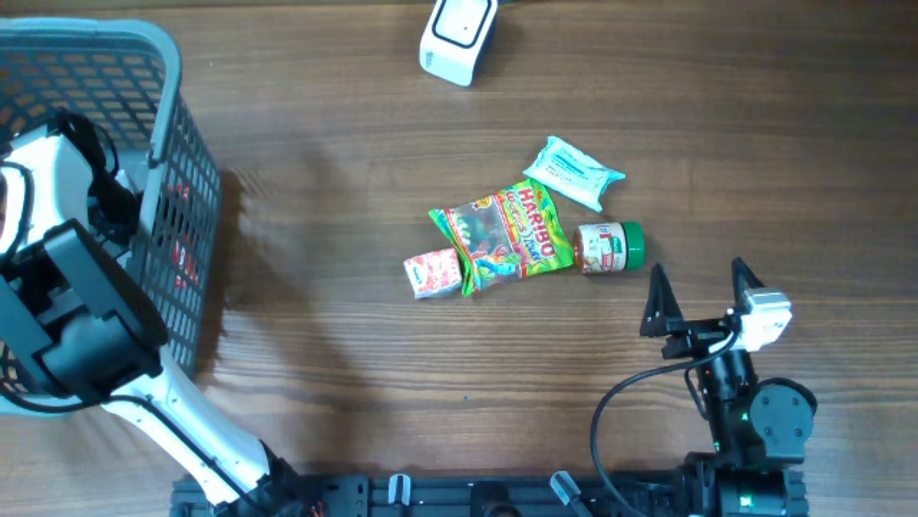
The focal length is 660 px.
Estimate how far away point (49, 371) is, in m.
0.508
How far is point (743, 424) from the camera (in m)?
0.606
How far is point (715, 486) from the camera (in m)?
0.638
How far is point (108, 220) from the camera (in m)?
0.749
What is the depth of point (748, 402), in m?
0.596
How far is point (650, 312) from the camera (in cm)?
72.8
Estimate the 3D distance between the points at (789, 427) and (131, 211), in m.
0.734
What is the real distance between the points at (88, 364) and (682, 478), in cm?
58.7
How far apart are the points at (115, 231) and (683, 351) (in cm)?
65.9
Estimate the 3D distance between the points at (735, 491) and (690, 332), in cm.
15.6
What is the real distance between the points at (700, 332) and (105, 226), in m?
0.671
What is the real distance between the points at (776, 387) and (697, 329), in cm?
10.1
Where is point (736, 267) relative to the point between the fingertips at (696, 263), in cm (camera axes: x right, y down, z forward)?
4.8, 0.5, 0.5
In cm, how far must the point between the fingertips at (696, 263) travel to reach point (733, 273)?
5.0
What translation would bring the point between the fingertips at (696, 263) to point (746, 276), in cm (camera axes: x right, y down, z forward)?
5.2, 1.4, -1.2
